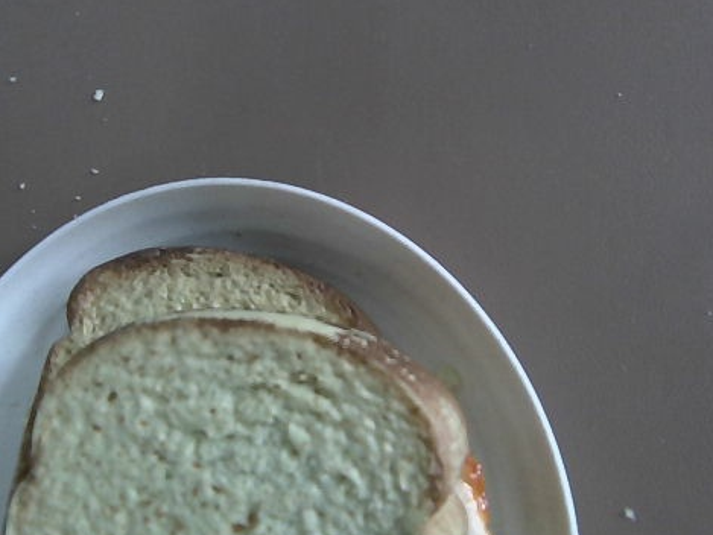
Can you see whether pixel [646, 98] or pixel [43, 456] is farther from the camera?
pixel [646, 98]
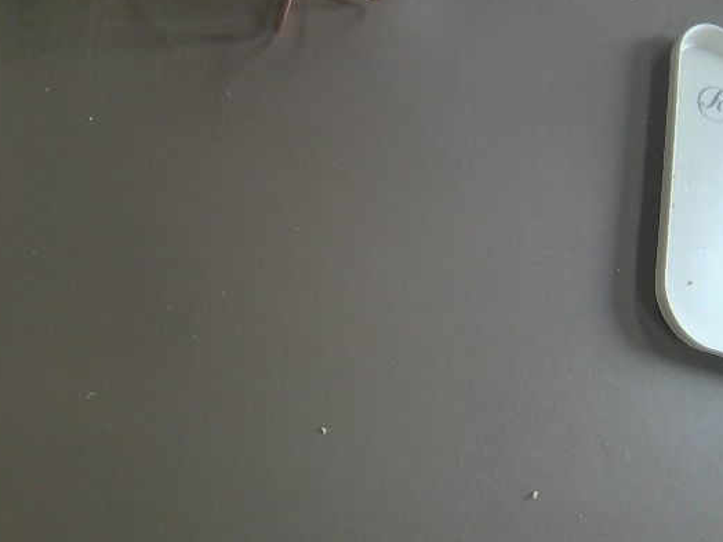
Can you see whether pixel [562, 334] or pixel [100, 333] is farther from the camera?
pixel [562, 334]
